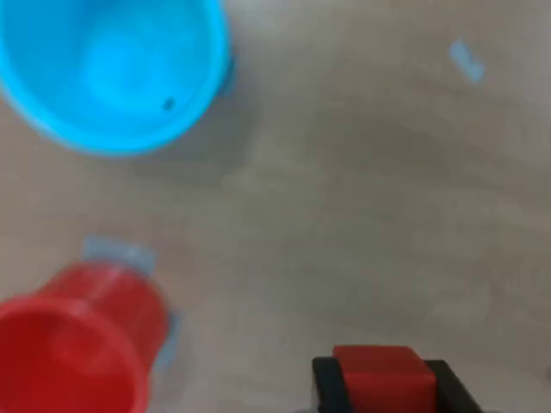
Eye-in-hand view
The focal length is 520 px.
Point (161, 35) or point (41, 224): which one is nearer the camera?
Answer:
Point (161, 35)
Say how far point (421, 112) is from point (505, 268). Use mm.
Answer:
Roughly 106 mm
Measure the straight-line distance from point (371, 80) to point (337, 101). Use mm.
Answer:
Roughly 21 mm
What is the true 3D distance from point (161, 35) to point (219, 175)? Use mm.
Answer:
Roughly 81 mm
